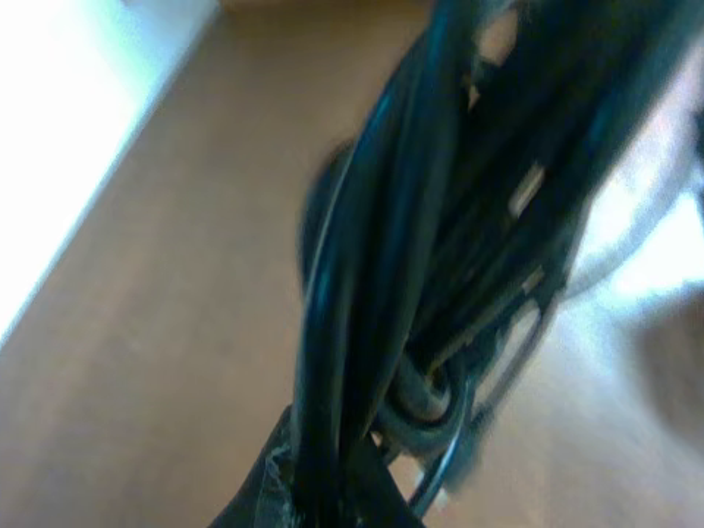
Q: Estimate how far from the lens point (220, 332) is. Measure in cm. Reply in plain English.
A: About 48.7 centimetres from the camera.
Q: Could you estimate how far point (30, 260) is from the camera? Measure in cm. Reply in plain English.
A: Around 57.9 centimetres.
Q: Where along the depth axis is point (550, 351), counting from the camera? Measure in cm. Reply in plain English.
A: Around 40.7 centimetres.
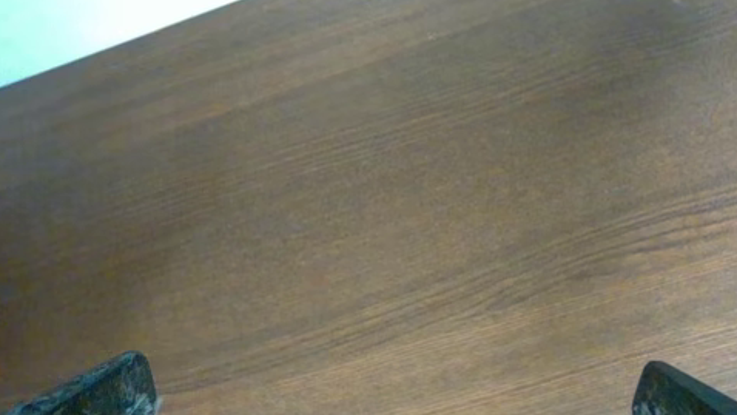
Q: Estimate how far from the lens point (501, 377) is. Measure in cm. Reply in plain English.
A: About 37.9 centimetres from the camera.
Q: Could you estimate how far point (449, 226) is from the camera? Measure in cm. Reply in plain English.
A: Around 43.4 centimetres.
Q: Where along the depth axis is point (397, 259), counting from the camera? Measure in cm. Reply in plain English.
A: Around 43.5 centimetres.
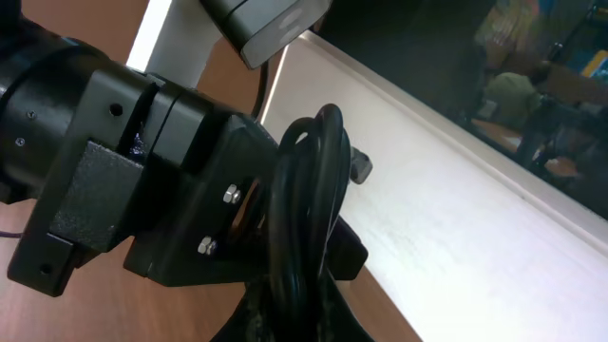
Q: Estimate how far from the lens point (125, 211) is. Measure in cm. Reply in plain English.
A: About 8.6 centimetres from the camera.
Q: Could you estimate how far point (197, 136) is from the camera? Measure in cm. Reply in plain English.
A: Around 8.9 centimetres.
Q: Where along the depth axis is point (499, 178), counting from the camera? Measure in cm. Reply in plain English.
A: Around 52.9 centimetres.
